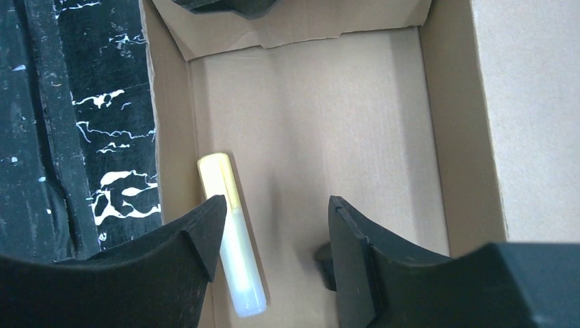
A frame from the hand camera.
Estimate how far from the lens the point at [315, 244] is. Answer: Somewhere near 22.1cm.
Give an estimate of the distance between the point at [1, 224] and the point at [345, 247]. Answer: The distance is about 29.6cm.
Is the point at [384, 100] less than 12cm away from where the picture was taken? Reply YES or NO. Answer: NO
